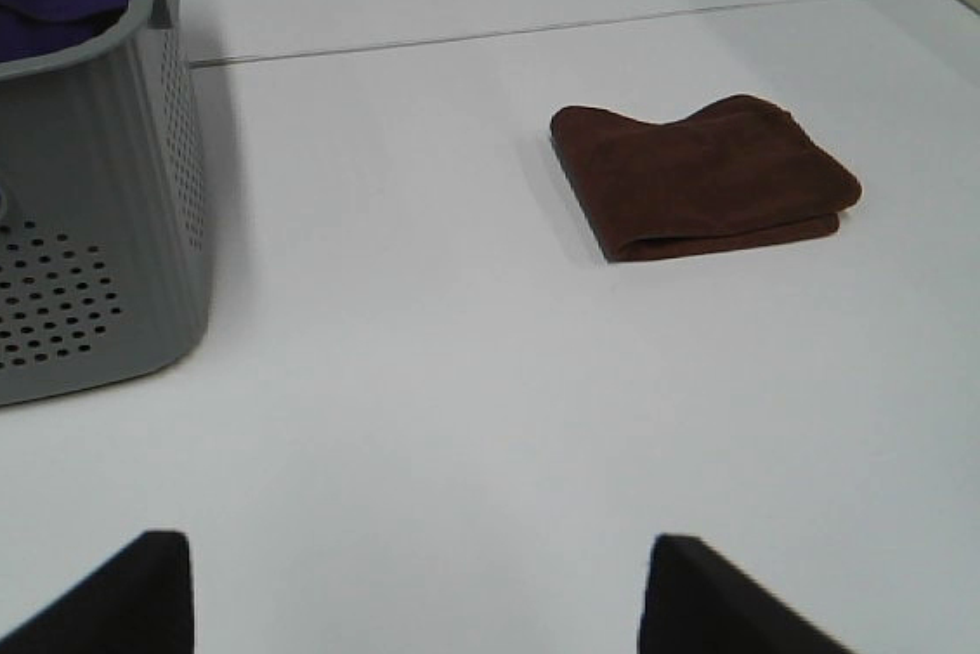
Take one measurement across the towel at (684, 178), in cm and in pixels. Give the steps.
True span ≈ 17.7 cm
Edges: (571, 186), (843, 167)
Span in pixels = √((843 − 571)² + (186 − 167)²) = 273 px
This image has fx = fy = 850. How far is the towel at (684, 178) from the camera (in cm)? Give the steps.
Distance from the camera = focal length × true span ÷ span in pixels = 850 × 17.7 ÷ 273 = 55.1 cm
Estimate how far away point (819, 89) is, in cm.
66.5
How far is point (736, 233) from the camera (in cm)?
55.1
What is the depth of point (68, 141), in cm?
34.5
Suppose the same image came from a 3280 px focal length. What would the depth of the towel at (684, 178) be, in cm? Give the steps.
Distance from the camera = focal length × true span ÷ span in pixels = 3280 × 17.7 ÷ 273 = 212.7 cm
